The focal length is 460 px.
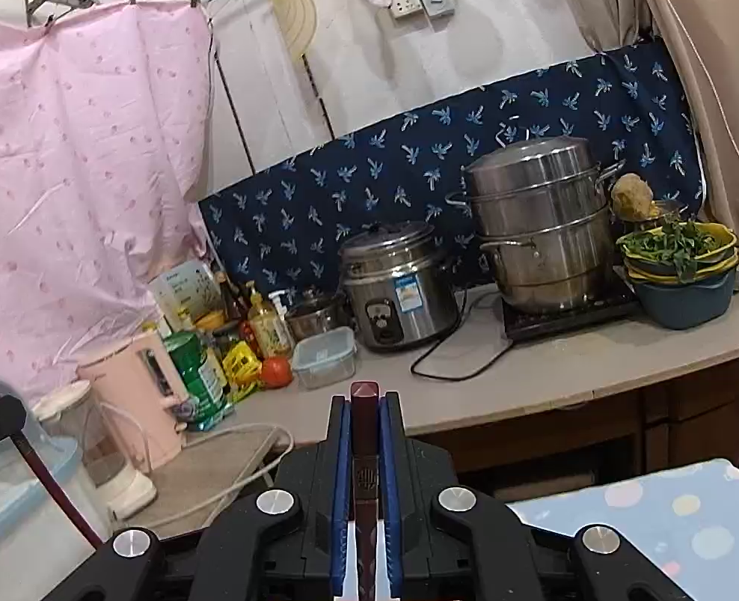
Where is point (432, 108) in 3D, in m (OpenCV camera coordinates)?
(0.165, -0.500, 1.130)

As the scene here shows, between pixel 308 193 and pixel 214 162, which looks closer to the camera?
pixel 308 193

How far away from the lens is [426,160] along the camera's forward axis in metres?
1.18

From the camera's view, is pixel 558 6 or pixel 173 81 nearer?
pixel 558 6

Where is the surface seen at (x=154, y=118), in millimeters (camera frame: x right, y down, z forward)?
(-605, -511, 1135)

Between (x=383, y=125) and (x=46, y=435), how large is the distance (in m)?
1.05

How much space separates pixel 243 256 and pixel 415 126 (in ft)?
2.18

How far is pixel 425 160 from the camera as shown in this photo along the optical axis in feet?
3.87

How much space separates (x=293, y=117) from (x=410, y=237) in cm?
61.7

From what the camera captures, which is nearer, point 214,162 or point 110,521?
point 110,521

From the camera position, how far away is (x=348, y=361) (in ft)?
3.31

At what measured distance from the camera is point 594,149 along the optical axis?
3.493 ft

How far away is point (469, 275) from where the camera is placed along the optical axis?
1.31 m

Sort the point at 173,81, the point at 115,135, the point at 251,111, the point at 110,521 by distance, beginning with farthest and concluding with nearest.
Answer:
the point at 251,111 > the point at 173,81 > the point at 115,135 > the point at 110,521

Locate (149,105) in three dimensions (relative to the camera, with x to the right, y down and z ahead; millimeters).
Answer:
(-616, -543, 1113)

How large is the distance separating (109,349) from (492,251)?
777 mm

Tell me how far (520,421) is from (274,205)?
0.92 metres

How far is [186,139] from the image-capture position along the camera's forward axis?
1266mm

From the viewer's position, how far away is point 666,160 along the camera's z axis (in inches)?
36.90

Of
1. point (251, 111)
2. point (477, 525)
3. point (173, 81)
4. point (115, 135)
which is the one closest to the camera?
point (477, 525)

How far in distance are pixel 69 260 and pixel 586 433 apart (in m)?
1.14

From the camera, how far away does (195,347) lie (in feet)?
3.16

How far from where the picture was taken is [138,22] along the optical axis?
104.8 cm
